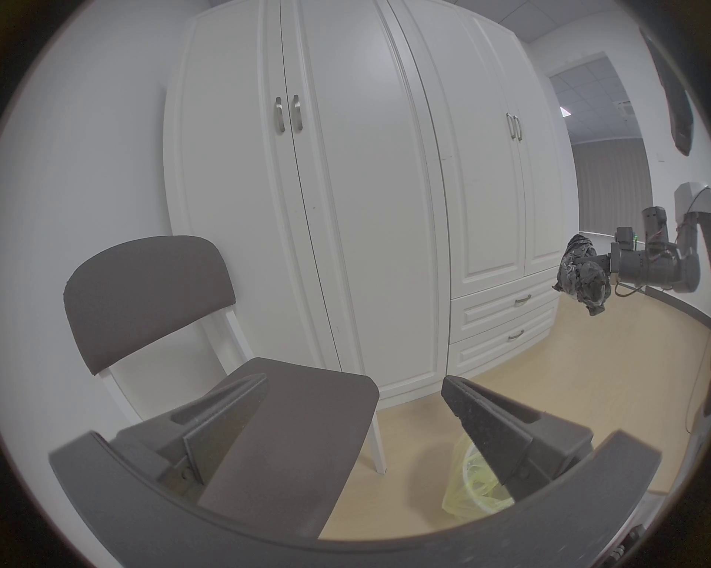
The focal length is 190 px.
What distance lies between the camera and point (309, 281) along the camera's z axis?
0.51m

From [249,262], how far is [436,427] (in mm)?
843

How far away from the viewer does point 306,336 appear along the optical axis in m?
0.56

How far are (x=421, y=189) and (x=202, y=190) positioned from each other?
599 mm

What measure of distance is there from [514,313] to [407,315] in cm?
53.8

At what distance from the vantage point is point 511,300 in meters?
0.65

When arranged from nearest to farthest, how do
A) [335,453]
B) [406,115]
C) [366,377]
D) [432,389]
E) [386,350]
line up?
[335,453]
[366,377]
[406,115]
[386,350]
[432,389]

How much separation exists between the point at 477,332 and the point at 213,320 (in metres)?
0.93

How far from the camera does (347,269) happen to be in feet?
1.70

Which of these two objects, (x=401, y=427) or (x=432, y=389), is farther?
(x=432, y=389)

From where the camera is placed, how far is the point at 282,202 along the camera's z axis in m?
0.44

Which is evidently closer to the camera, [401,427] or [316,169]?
[316,169]

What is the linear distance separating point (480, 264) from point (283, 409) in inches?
27.52

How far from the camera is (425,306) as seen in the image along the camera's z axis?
0.59 metres

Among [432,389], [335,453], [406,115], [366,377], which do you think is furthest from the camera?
[432,389]

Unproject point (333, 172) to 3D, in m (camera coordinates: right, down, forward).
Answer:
(-0.055, -0.287, 0.443)

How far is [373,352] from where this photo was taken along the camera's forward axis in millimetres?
610

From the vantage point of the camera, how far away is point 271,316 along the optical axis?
52.0 cm

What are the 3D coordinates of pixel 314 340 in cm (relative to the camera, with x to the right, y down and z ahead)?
(-12.3, 16.5, 56.3)

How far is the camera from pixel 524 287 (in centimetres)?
65.5

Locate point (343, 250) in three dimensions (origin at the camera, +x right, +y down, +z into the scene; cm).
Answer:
(-3.0, -9.4, 50.3)

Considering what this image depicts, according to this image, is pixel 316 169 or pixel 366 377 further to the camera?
pixel 316 169

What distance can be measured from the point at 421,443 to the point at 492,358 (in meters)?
0.50
